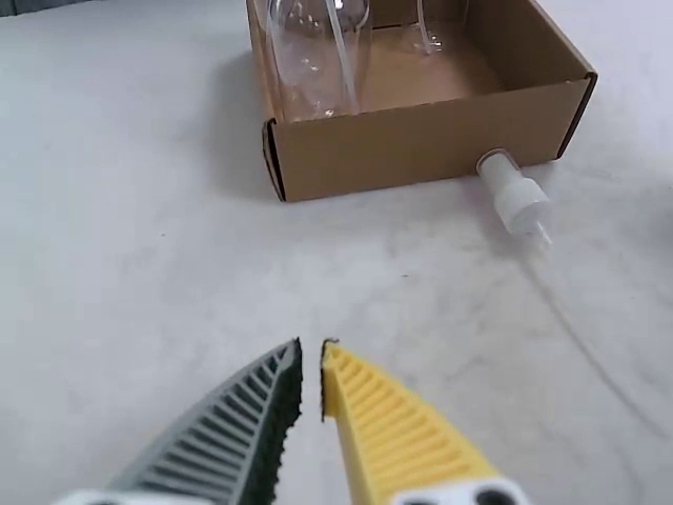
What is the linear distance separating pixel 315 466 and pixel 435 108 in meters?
0.16

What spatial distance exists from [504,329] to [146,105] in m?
0.26

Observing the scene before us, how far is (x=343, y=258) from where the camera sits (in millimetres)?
230

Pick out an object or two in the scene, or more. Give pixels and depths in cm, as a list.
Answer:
- cardboard box (421,143): 23.6 cm

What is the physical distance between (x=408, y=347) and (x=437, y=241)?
0.193 feet

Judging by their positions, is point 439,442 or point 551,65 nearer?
point 439,442

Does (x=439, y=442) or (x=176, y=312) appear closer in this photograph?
(x=439, y=442)

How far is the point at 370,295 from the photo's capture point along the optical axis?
0.22 meters

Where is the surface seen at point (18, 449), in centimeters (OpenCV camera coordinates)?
(-12.6, 7.7, 18.6)

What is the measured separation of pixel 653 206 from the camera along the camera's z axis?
0.23m

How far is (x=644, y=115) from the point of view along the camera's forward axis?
0.27 meters

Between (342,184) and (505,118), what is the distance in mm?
87

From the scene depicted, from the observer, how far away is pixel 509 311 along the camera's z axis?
208mm

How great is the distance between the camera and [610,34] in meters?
0.33

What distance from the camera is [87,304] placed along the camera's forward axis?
0.23 meters

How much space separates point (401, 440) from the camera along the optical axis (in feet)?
0.32

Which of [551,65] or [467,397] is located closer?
[467,397]

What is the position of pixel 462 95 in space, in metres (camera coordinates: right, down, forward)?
(0.080, -0.102, 0.306)
